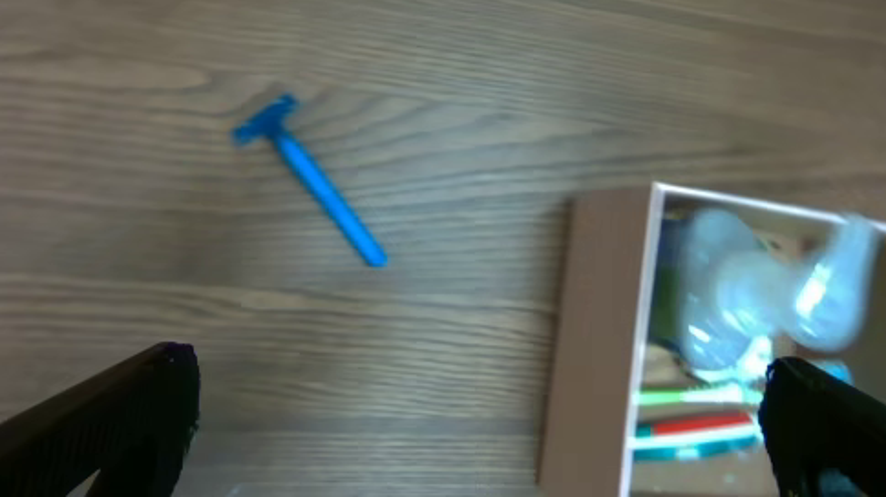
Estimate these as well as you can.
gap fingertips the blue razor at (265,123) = 27.9 cm
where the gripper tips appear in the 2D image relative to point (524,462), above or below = above
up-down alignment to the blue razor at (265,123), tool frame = down: 5.3 cm
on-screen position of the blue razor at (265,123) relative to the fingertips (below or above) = above
